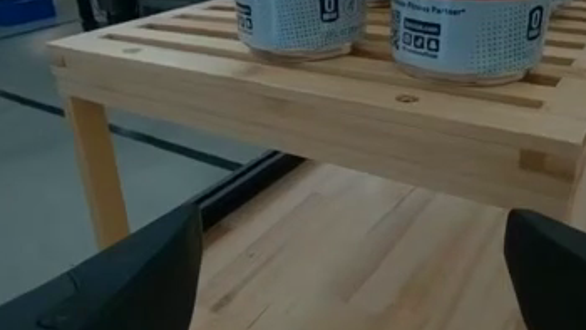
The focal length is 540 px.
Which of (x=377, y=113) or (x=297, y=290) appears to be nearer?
(x=377, y=113)

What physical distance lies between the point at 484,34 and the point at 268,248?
0.814 feet

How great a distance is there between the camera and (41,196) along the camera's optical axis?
228.9cm

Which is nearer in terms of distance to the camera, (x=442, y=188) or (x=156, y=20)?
(x=442, y=188)

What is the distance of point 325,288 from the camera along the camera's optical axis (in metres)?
0.344

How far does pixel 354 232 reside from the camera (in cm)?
39.8

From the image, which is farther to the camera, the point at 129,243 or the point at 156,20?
the point at 156,20

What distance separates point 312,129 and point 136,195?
2214 millimetres

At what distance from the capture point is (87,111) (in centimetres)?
28.6

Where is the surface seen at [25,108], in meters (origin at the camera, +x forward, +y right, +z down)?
(3.229, -1.560, -0.336)

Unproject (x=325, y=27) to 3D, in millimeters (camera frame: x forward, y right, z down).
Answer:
(214, 13, -55)

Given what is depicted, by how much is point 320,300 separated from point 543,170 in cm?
20.9

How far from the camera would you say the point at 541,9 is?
0.175 meters

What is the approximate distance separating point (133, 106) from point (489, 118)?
0.532ft

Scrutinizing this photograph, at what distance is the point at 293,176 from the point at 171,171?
81.65 inches

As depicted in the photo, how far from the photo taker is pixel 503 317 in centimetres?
31.3

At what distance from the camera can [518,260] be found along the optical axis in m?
0.103

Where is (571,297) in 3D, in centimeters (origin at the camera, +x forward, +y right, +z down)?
(8.5, 4.5, 2.1)

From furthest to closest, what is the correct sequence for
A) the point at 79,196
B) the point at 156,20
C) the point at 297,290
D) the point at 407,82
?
the point at 79,196
the point at 297,290
the point at 156,20
the point at 407,82

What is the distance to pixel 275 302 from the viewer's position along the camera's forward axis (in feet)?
1.108

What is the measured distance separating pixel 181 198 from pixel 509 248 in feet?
7.240

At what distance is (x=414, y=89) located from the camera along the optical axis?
0.186 m

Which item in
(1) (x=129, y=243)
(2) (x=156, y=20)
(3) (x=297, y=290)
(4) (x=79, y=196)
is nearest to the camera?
(1) (x=129, y=243)
